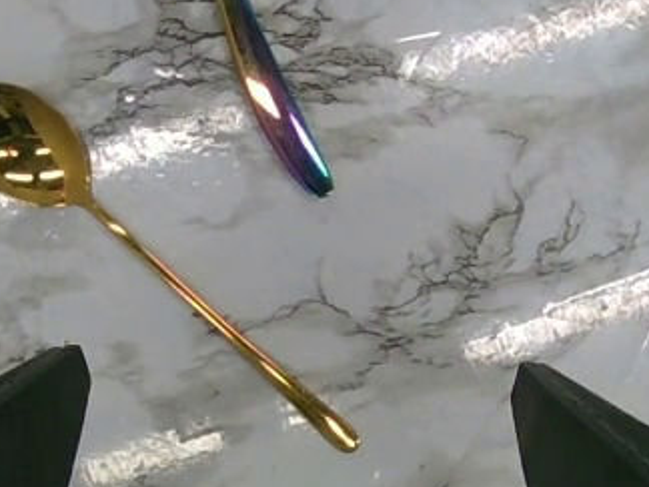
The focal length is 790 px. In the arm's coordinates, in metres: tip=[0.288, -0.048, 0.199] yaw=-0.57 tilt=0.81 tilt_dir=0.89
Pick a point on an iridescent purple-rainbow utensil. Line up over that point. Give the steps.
Iridescent purple-rainbow utensil: pixel (231, 15)
Where the gripper would land: (260, 297)
Gap right in the picture ~ -0.011 m
Gap up in the picture ~ 0.114 m
Picture right, in the arm's axes = (cos(yaw), sin(yaw)) = (cos(-0.57), sin(-0.57)) = (0.842, -0.540)
Picture up, in the arm's axes = (-sin(yaw), cos(yaw)) = (0.540, 0.842)
Move = gap right * picture right + gap up * picture up = -0.011 * (0.842, -0.540) + 0.114 * (0.540, 0.842) = (0.052, 0.102) m
Goal = tip + move = (0.288, -0.048) + (0.052, 0.102) = (0.340, 0.054) m
Length of the move = sqrt(0.052**2 + 0.102**2) = 0.114 m
Lined up before moving (within 0.02 m)? 0.114 >= 0.02, so no
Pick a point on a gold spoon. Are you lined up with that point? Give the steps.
Gold spoon: pixel (143, 259)
Where the gripper would land: (260, 297)
Gap right in the picture ~ -0.048 m
Gap up in the picture ~ 0.017 m
Picture right, in the arm's axes = (cos(yaw), sin(yaw)) = (cos(-0.57), sin(-0.57)) = (0.842, -0.540)
Picture up, in the arm's axes = (-sin(yaw), cos(yaw)) = (0.540, 0.842)
Move = gap right * picture right + gap up * picture up = -0.048 * (0.842, -0.540) + 0.017 * (0.540, 0.842) = (-0.031, 0.040) m
Goal = tip + move = (0.288, -0.048) + (-0.031, 0.040) = (0.257, -0.008) m
Length of the move = sqrt((-0.031)**2 + 0.040**2) = 0.051 m
Lined up (within 0.02 m)? 0.051 >= 0.02, so no
